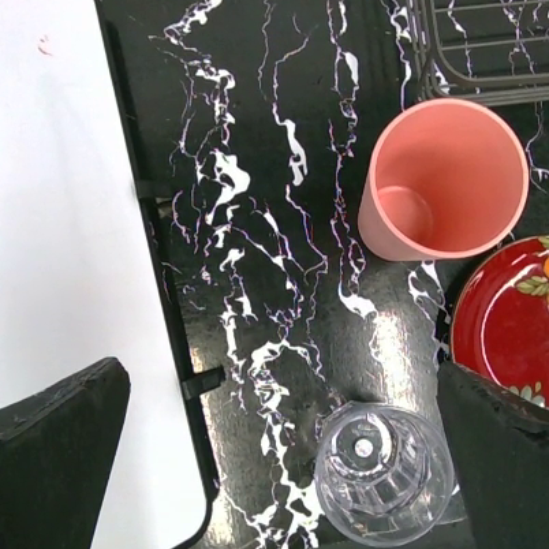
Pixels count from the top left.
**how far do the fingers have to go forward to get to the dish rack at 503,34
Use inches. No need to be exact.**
Approx. 14in.

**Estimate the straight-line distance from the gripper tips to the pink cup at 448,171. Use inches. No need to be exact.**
Approx. 10in.

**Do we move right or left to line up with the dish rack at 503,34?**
Right.

